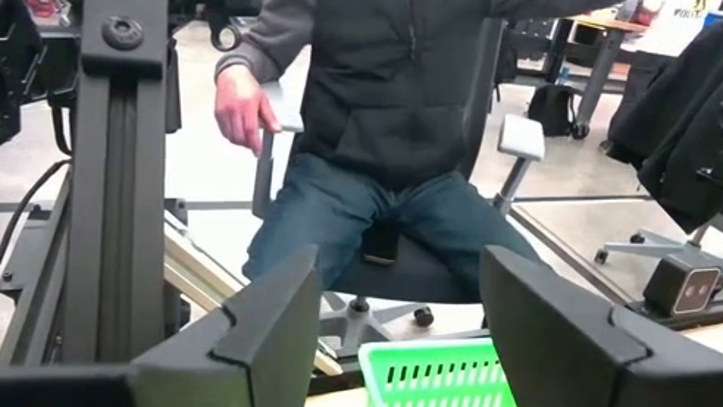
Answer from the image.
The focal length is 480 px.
Input: Give the depth of the seated person at (394, 85) relative to the camera.
Output: 797 millimetres
Input: I'd like the distance from the camera to pixel (487, 271).
Output: 104 millimetres
Input: Does pixel (579, 77) appear deeper in the image than pixel (522, 391)?
Output: yes
Input: the depth at pixel (523, 137)?
Output: 865 millimetres
Input: Between pixel (434, 384) and pixel (662, 131), how much farther out is the latter?
Output: 1571 millimetres
Input: What distance is pixel (0, 77) from the camera at?
Output: 152 millimetres
Input: How far from pixel (0, 77) is the seated person at (394, 85)?
Output: 687 millimetres
